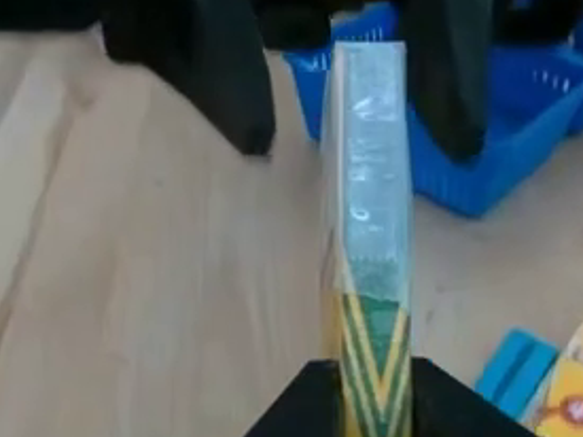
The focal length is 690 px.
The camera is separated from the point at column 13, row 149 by forty-four centimetres.
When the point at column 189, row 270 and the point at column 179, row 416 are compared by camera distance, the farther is the point at column 189, row 270.
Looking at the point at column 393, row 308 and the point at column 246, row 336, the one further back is the point at column 246, row 336.
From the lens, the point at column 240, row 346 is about thirty-one centimetres away.
